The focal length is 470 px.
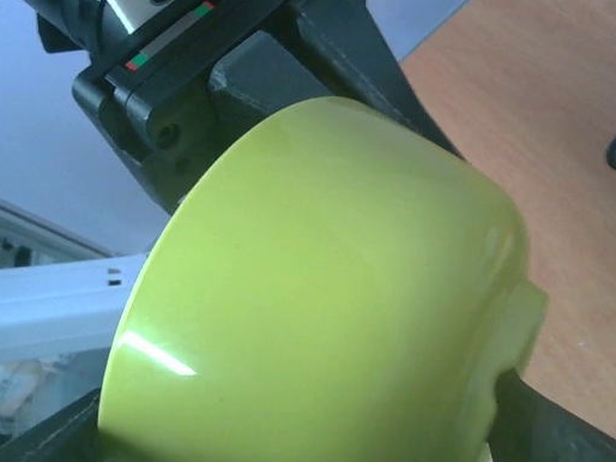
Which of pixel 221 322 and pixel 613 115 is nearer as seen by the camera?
pixel 221 322

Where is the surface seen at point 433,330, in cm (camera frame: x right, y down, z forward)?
(1.9, 1.5, 7.3)

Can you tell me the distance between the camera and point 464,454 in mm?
82

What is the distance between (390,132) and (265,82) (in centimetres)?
4.2

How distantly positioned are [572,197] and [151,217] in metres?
0.532

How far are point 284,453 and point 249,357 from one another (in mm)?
15

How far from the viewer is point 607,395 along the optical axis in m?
0.294

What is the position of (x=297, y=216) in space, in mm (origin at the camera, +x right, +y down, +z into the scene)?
(-2, -2, 72)

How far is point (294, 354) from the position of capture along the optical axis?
6.8cm

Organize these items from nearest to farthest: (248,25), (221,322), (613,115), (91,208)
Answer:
(221,322) < (248,25) < (613,115) < (91,208)

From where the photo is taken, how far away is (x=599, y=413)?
293 mm

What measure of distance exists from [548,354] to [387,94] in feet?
0.909

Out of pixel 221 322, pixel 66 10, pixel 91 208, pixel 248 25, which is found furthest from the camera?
pixel 91 208

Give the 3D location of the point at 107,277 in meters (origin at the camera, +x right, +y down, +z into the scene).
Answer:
(-0.136, 0.032, 0.317)

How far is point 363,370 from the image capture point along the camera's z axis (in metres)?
0.069

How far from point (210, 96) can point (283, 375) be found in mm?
82

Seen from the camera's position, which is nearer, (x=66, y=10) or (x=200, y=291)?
(x=200, y=291)

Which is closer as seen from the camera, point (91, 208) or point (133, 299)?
point (133, 299)

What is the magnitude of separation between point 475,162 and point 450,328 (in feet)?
1.279

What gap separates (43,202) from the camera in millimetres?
604

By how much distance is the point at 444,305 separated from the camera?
0.074m

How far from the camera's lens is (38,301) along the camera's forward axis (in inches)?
11.71

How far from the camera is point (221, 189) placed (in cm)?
7.3
